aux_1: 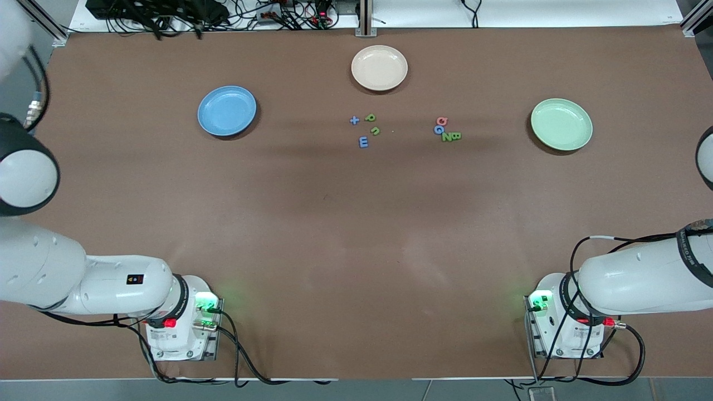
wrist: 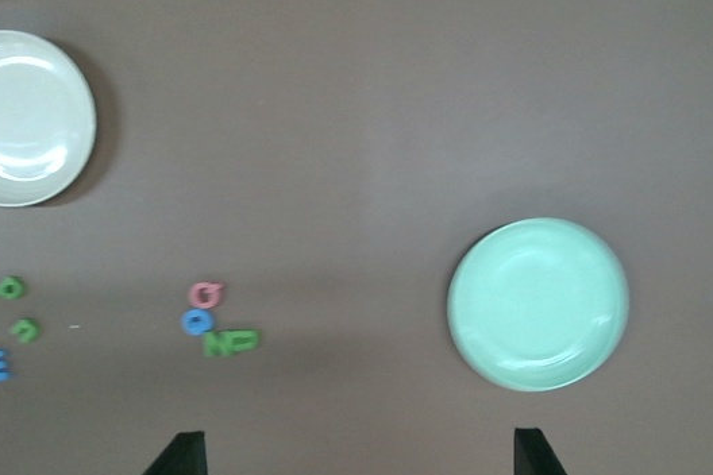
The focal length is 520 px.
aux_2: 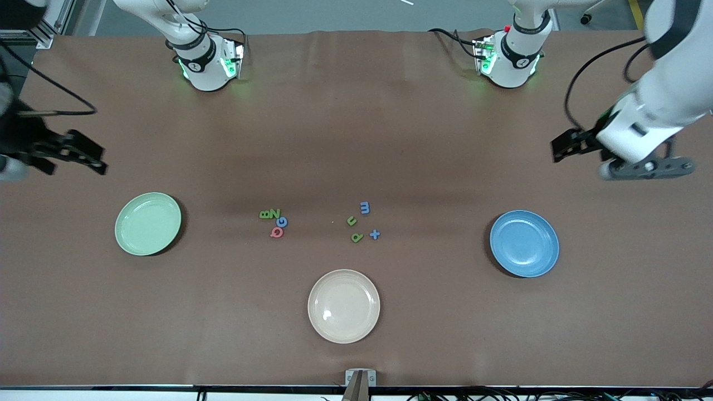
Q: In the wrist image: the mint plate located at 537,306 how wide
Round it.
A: 0.21 m.
